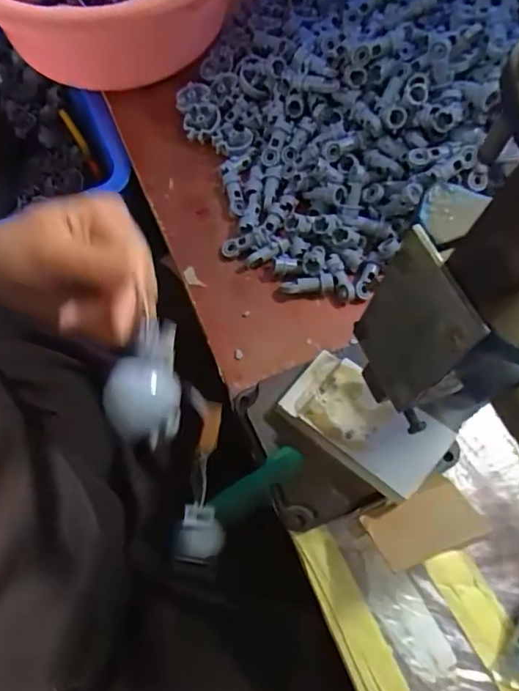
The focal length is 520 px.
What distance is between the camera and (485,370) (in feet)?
0.770

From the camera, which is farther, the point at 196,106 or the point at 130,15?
the point at 196,106

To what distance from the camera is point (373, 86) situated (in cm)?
50.2

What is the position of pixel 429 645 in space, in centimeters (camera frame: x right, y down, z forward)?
(11.6, 21.0, 36.2)

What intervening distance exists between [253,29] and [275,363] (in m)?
0.387

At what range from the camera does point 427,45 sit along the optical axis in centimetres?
49.3

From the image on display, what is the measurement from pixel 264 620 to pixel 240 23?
61.5cm

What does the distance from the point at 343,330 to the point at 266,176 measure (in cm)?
16.9

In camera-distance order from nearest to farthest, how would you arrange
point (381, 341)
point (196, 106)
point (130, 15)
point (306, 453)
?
point (381, 341) → point (306, 453) → point (130, 15) → point (196, 106)

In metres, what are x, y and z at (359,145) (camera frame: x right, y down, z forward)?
(0.088, -0.180, 0.494)

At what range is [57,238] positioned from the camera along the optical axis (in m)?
0.262

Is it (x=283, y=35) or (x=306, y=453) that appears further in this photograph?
(x=283, y=35)

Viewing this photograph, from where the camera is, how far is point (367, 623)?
0.361 m

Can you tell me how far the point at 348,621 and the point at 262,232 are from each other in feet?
1.061

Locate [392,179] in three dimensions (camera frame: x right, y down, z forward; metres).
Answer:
(0.117, -0.148, 0.493)

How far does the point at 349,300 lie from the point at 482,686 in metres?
0.301

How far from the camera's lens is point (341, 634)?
0.361 m

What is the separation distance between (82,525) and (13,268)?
15.8cm

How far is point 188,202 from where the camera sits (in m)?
0.512

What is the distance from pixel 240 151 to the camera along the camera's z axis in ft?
1.699

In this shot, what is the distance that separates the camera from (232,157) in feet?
1.686

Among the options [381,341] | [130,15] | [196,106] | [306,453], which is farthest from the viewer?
[196,106]
